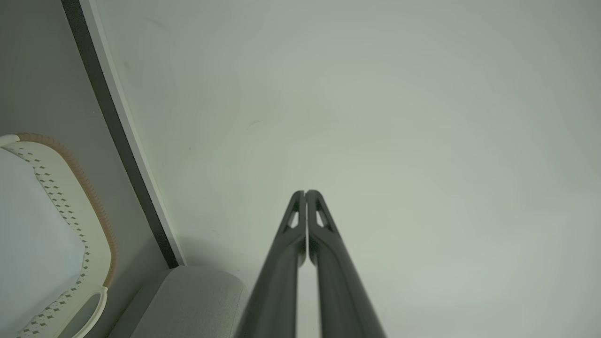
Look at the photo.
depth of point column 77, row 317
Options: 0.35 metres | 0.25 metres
0.35 metres

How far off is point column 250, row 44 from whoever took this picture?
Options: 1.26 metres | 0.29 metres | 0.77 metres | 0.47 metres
0.47 metres

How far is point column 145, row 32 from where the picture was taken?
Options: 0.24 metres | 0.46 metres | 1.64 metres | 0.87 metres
0.46 metres

